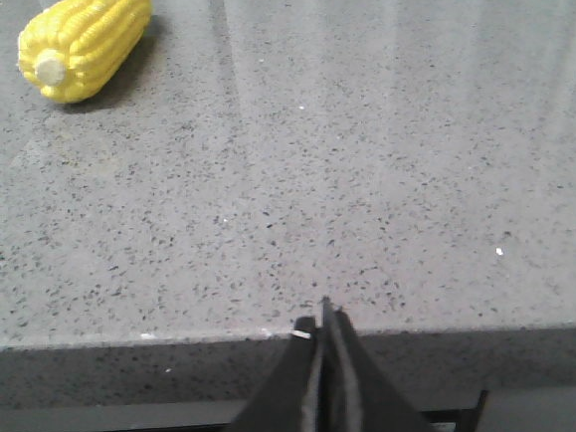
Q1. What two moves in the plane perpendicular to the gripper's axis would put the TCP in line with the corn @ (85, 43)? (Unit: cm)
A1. Left: 13.3 cm; up: 6.6 cm.

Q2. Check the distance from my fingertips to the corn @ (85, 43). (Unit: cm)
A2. 24.4 cm.

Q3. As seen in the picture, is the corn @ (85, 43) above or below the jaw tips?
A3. Above.

